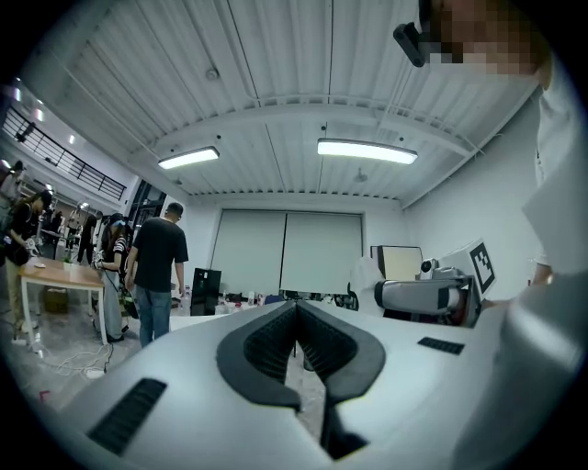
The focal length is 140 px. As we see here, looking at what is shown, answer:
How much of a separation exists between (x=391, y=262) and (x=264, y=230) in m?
2.85

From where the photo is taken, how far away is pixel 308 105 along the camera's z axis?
1.15 m

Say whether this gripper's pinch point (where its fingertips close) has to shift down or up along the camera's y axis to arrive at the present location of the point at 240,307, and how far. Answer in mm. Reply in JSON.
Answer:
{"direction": "down", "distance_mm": 1334}

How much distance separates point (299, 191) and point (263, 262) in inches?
72.09

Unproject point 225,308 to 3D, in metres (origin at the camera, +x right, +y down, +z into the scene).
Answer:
(-1.292, 1.400, 2.251)

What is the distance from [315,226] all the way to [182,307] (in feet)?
11.22

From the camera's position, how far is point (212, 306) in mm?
2389

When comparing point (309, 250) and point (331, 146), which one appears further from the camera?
point (309, 250)

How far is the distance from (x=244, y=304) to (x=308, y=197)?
280.3 cm

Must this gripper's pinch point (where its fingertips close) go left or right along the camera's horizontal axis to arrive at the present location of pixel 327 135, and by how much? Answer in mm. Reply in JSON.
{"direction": "right", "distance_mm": 419}

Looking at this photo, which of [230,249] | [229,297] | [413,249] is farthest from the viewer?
[230,249]

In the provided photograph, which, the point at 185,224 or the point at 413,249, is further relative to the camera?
the point at 185,224

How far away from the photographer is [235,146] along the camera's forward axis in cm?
182.1

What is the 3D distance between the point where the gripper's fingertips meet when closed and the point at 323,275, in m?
3.05

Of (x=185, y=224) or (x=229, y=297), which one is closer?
(x=229, y=297)

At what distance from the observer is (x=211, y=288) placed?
2416 millimetres

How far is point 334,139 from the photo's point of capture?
127.0 centimetres

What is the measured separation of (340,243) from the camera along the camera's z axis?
3.10 meters

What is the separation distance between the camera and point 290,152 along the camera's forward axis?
1.95 m

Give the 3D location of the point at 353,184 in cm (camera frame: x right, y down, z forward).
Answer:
(118.2, -99.8, 260.4)

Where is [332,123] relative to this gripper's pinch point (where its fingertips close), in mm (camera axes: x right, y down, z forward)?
(441, -1392, 1274)

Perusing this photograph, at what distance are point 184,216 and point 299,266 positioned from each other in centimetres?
359.6

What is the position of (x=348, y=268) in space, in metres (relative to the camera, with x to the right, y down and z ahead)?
(1.201, 0.771, 2.938)

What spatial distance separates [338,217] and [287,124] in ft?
7.67

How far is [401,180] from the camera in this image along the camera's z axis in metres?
2.19

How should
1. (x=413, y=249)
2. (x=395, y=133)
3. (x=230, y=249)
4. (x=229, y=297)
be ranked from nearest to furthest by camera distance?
(x=395, y=133) → (x=413, y=249) → (x=229, y=297) → (x=230, y=249)

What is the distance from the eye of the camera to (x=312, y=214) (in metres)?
3.33
